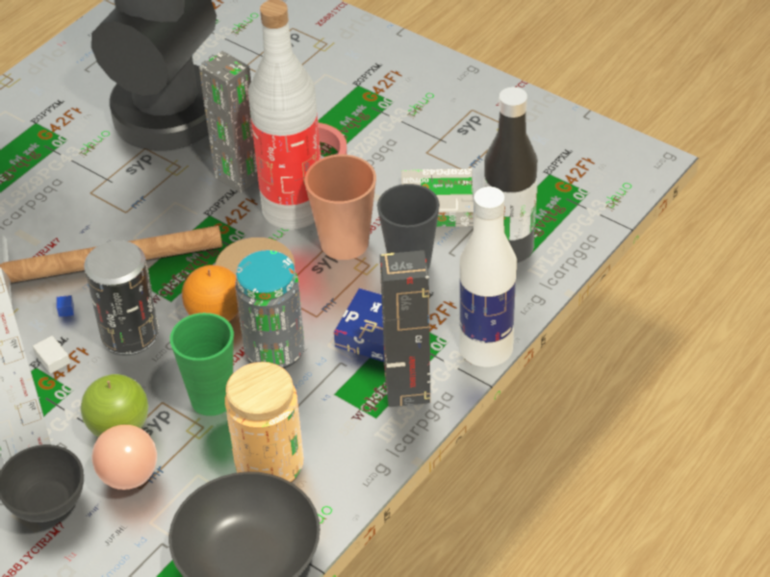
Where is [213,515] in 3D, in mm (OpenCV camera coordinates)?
(-175, 232, 1702)

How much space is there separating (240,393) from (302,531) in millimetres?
154

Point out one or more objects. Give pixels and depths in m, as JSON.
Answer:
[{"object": "cup", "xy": [345, 217], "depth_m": 1.902}, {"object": "bowl", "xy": [244, 528], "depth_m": 1.702}]

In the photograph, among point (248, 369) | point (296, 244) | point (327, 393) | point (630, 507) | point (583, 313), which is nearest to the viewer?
point (248, 369)

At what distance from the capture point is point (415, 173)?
2025mm

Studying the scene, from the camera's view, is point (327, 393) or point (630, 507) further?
point (630, 507)

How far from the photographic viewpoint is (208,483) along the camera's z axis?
66.82 inches

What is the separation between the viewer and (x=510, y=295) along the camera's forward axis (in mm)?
1778

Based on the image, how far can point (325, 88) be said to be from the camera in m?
2.18

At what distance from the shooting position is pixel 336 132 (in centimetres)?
208.4

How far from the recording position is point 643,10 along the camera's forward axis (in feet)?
11.84

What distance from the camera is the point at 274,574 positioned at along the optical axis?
1.66 m

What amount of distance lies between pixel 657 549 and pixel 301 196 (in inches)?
40.11

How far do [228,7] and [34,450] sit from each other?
808 millimetres

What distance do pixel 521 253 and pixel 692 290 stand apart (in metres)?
1.17

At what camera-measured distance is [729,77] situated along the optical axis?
3446mm

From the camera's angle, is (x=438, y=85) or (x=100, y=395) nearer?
(x=100, y=395)

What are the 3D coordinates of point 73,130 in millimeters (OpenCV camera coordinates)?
(-399, -203, 2138)
